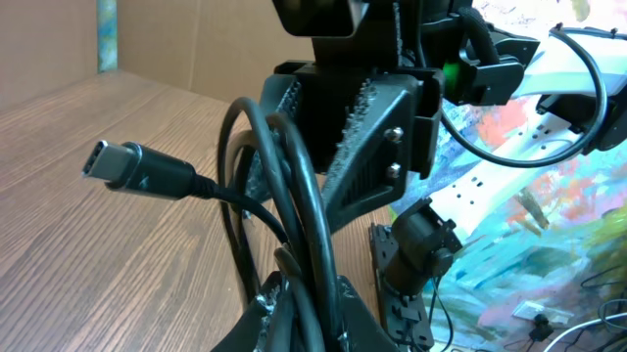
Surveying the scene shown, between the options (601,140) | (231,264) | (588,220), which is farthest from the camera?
(588,220)

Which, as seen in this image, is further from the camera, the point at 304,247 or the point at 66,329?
the point at 66,329

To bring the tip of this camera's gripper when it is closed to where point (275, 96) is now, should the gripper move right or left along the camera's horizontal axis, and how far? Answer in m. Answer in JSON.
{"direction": "left", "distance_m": 0.020}

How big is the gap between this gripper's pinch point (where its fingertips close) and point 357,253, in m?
0.503

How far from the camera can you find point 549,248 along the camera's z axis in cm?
120.8

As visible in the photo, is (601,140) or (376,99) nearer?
(376,99)

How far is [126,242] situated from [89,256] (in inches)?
1.86

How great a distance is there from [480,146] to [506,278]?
2.180ft

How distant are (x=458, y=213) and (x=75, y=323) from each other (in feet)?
1.550

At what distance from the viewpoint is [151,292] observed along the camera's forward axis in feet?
1.321

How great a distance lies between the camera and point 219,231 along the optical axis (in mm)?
523

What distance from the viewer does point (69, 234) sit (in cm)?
43.3

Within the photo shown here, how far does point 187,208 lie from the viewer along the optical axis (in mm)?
543

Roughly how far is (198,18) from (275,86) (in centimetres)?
80.0

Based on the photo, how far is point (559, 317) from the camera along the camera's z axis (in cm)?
140.6

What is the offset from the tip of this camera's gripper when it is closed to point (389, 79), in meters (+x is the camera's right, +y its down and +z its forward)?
(0.039, -0.083, 0.066)

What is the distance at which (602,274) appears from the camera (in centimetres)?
126.3

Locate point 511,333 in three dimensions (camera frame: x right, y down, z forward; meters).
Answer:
(0.922, 0.737, 1.473)

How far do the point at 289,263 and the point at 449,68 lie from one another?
0.715 feet

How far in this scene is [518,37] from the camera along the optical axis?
253 millimetres

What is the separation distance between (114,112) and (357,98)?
741 mm

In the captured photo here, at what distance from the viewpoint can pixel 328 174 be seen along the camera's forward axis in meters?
0.134

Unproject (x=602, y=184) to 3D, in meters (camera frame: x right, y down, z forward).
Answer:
(0.961, 0.026, 1.050)

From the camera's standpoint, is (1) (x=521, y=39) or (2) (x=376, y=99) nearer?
(2) (x=376, y=99)

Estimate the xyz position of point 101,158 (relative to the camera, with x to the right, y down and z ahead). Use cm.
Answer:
(-5.5, -0.5, 8.2)

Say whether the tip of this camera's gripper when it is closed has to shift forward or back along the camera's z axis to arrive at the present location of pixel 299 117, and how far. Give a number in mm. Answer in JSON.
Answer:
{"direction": "forward", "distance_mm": 87}

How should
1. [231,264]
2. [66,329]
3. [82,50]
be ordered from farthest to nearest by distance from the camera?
[82,50], [231,264], [66,329]
